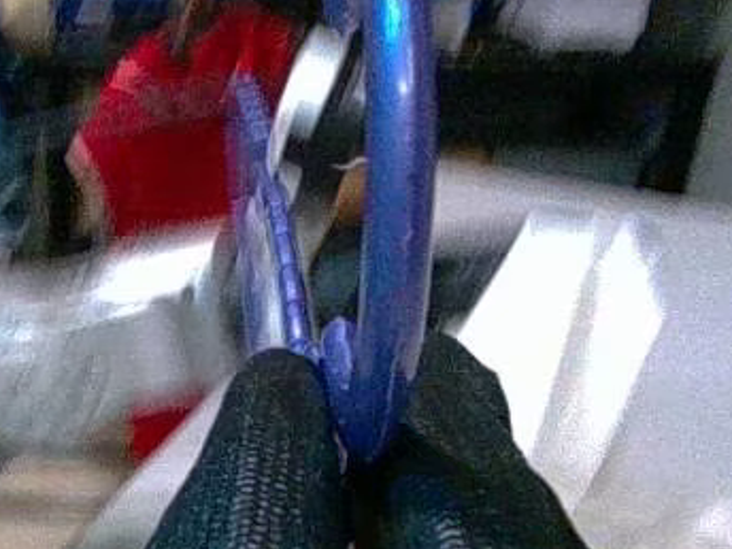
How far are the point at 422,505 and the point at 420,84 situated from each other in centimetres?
3.3

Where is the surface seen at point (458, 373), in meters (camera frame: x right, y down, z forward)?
(0.008, 0.009, 0.081)

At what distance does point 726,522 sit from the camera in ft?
1.446

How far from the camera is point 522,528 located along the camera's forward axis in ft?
0.212

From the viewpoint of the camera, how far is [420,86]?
0.068m

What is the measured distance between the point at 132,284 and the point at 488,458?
0.793 feet

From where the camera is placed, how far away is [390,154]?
0.067 metres

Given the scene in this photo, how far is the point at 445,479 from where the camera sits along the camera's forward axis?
6.8 centimetres

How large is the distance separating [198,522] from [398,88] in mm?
36

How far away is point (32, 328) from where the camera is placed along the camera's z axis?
0.287m

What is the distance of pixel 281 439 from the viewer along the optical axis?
6.9 cm

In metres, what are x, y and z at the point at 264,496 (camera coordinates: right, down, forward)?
(-0.008, 0.017, 0.064)

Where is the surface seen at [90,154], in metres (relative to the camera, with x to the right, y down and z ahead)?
(-0.359, -0.157, 1.090)

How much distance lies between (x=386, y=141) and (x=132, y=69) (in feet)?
3.575

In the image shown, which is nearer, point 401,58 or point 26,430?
point 401,58

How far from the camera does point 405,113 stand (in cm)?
6.7

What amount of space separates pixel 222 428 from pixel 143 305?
8.90 inches

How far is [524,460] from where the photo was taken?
0.072 metres

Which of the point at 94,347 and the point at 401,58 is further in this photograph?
the point at 94,347
